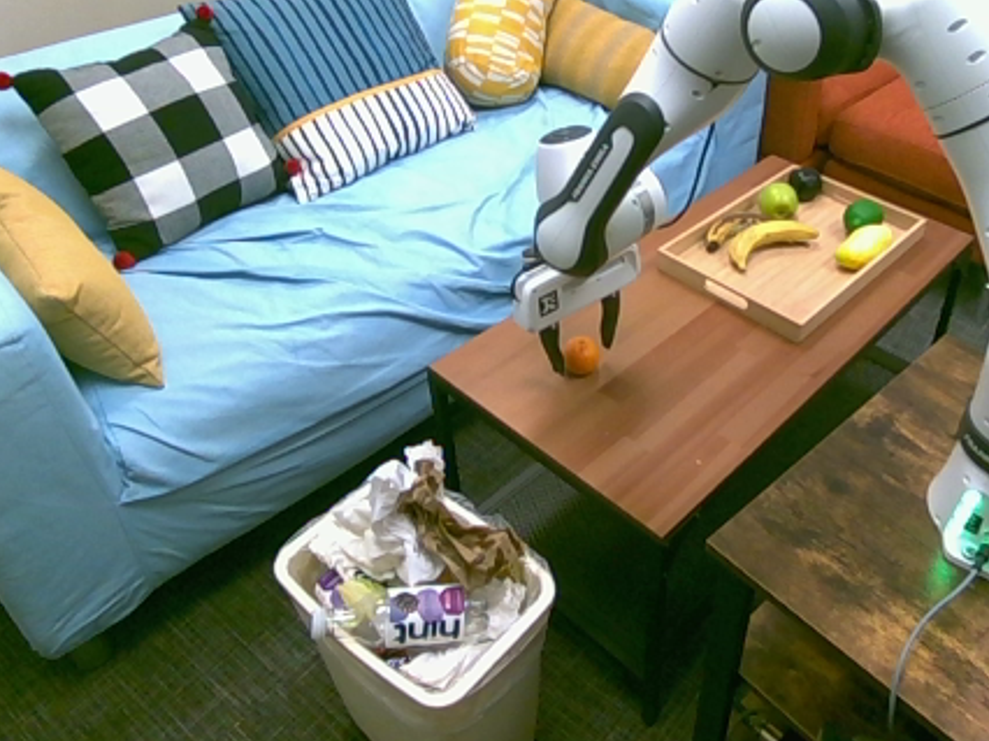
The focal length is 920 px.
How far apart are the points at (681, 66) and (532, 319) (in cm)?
42.6
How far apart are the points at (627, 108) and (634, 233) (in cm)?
18.9
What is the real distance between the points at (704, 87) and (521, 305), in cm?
41.3
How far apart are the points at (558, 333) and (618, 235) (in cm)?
24.4
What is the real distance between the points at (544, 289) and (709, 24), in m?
0.446
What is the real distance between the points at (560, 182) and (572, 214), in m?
0.117
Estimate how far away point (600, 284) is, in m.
1.270
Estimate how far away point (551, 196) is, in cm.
115.6
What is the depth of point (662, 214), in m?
1.139
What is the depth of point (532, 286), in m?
1.191
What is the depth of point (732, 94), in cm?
95.7
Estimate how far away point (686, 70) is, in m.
0.933
